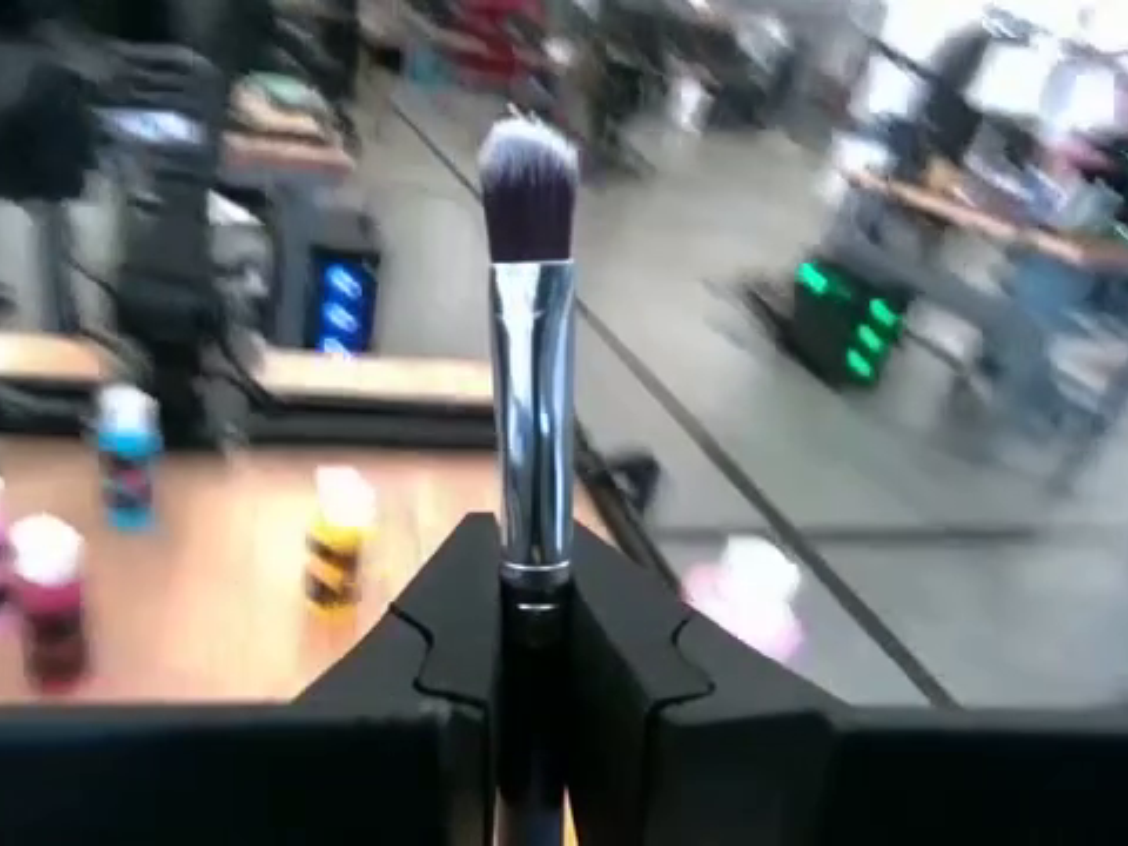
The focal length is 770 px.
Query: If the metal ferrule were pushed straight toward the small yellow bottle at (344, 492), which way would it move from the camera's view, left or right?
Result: left
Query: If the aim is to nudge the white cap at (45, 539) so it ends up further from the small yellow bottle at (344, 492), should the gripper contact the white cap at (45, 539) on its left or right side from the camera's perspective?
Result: right
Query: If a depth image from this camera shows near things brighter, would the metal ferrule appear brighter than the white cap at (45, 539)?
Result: yes
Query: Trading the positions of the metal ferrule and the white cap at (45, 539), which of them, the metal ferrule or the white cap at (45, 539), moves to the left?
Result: the metal ferrule
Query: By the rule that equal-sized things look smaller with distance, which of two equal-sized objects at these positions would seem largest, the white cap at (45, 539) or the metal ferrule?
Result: the metal ferrule
